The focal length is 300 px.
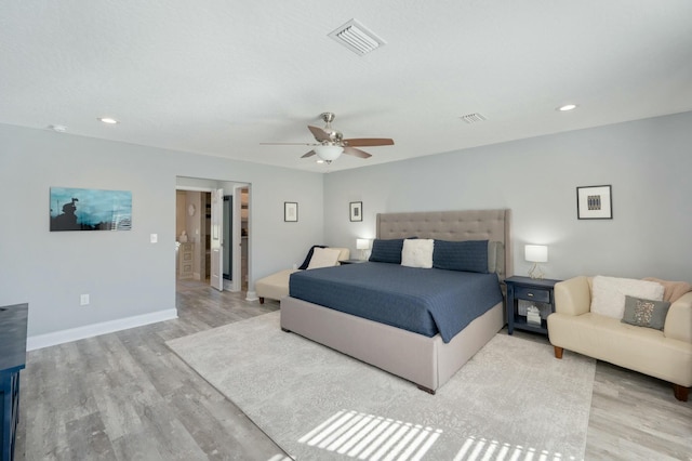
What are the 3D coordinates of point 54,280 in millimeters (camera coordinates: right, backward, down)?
(-3490, -3615, 602)

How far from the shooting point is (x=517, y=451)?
184 cm

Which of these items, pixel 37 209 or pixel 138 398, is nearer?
pixel 138 398

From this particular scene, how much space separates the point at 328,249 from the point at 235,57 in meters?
4.09

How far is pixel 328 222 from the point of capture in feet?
21.9

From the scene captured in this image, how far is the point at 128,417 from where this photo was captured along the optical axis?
2209 mm

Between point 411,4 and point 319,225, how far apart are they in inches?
210

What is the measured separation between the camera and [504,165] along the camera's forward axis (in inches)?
165

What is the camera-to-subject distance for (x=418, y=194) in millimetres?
5113

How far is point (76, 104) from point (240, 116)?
1447mm

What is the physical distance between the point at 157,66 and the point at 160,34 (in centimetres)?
44

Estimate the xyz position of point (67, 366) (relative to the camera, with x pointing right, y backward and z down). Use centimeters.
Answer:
(-278, -301, 135)

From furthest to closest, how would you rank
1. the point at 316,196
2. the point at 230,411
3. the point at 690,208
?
the point at 316,196, the point at 690,208, the point at 230,411

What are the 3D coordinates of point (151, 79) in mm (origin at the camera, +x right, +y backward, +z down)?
(-1507, -2344, -1171)

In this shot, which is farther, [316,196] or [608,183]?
[316,196]

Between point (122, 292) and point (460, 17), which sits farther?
point (122, 292)

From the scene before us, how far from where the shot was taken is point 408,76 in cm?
232

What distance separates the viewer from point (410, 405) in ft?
7.66

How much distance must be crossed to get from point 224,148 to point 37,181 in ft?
6.97

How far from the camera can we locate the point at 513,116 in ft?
10.5

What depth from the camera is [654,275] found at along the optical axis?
322cm

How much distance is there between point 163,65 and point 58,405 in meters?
2.71

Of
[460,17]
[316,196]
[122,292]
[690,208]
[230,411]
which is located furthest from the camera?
[316,196]
